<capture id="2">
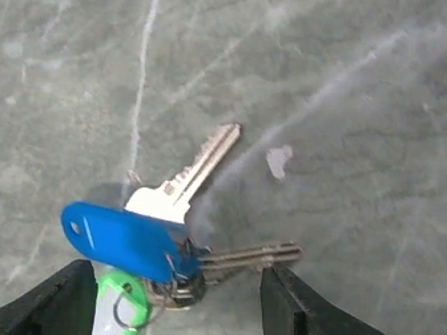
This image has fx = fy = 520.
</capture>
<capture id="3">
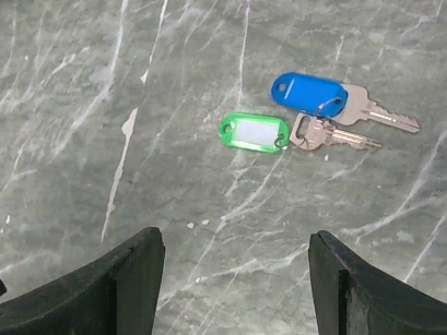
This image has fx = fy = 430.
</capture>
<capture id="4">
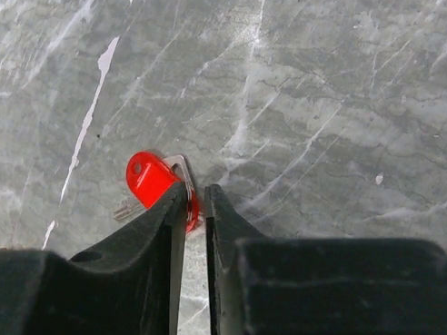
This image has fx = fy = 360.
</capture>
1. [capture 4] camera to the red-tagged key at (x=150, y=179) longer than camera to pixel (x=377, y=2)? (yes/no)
yes
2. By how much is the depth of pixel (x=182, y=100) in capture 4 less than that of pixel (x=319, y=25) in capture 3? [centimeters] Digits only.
10.2
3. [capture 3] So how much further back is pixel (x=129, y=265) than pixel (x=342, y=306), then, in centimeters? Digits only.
2.0
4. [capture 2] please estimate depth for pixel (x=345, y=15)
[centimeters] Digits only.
15.1
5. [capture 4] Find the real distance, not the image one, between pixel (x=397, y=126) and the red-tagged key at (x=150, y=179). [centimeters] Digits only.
10.6
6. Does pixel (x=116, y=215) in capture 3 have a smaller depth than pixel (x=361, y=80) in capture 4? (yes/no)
no
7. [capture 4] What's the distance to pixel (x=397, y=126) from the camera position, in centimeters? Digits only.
12.1
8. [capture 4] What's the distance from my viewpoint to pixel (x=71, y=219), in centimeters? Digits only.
20.2
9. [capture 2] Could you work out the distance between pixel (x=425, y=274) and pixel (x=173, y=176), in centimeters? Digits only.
8.0
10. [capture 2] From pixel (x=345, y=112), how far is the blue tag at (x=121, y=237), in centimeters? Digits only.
7.5
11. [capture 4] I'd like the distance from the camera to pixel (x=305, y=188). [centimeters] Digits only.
13.6
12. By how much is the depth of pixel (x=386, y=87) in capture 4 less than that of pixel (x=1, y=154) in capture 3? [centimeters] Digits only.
25.6
